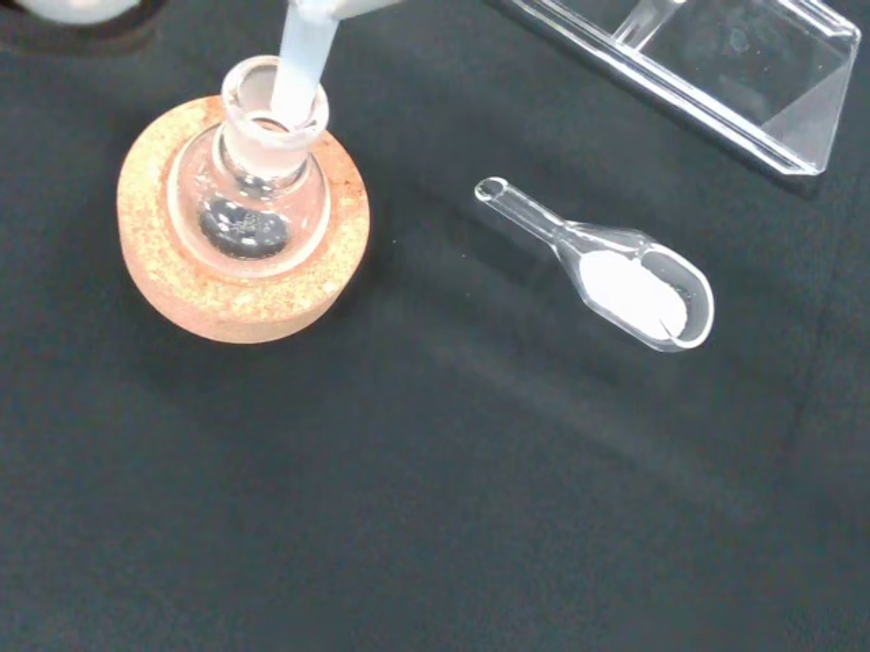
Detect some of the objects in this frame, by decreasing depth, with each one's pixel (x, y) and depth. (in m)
1. clear plastic tray: [772, 78], 0.399 m
2. white powder: [630, 291], 0.327 m
3. glass weighing scoop: [634, 281], 0.326 m
4. cork ring stand: [200, 300], 0.257 m
5. glass round-bottom flask: [248, 196], 0.252 m

